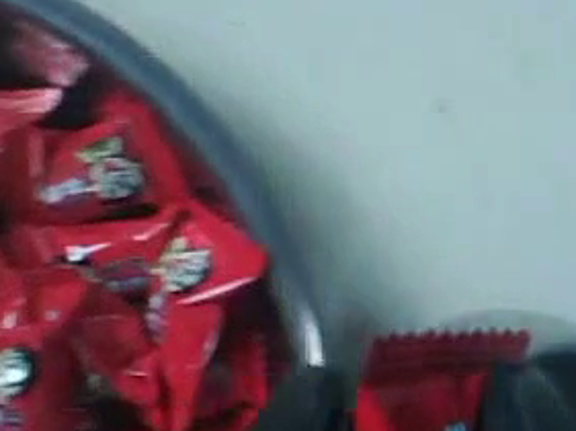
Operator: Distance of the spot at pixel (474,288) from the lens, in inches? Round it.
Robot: 11 inches
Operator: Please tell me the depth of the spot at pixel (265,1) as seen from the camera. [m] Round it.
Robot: 0.26 metres
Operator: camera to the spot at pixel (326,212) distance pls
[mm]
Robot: 264 millimetres
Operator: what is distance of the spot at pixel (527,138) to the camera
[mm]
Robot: 270 millimetres
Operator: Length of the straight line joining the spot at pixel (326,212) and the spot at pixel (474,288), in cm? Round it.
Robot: 4 centimetres
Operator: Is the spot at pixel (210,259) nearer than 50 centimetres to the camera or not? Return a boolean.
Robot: true
